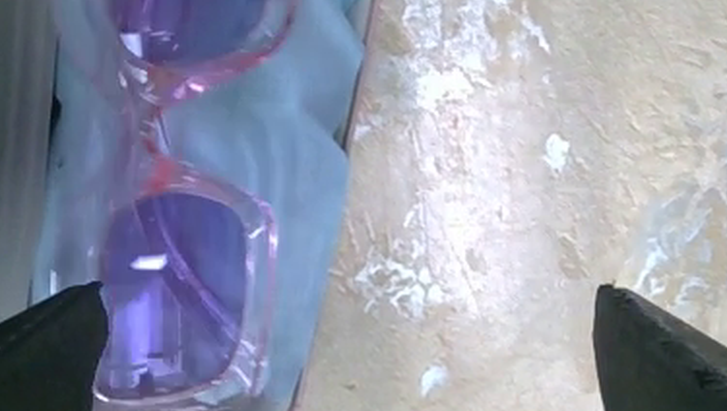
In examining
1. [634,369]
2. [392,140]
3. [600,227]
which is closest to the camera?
[634,369]

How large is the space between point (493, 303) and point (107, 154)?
10.8 cm

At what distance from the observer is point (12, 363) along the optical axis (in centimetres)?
11.3

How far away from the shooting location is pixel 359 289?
0.213m

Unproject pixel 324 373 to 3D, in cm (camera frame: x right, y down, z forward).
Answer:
(-1.0, 4.4, 22.0)

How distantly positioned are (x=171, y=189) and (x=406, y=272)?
0.235ft

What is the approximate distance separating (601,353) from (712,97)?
3.90 inches

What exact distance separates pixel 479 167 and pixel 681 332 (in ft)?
0.310

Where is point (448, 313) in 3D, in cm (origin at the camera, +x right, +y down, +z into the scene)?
(2.3, 2.8, 22.0)

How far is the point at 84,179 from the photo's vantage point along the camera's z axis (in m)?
0.170

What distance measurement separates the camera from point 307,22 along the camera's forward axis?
16.5cm

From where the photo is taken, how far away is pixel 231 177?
0.169 m

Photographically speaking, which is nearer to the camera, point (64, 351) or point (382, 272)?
point (64, 351)

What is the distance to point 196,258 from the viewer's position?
17.3cm

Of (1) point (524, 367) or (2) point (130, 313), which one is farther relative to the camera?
(1) point (524, 367)

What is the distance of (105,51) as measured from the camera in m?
0.154

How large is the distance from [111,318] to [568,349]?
0.125 metres

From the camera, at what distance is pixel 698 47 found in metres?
0.205

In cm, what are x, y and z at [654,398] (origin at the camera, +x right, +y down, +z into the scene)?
(4.1, 2.7, 11.7)

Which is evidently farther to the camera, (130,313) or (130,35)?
(130,313)

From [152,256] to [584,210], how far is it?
0.111 meters

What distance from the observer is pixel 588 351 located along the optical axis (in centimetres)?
23.5

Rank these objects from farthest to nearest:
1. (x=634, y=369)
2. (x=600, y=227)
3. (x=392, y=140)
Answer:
1. (x=600, y=227)
2. (x=392, y=140)
3. (x=634, y=369)
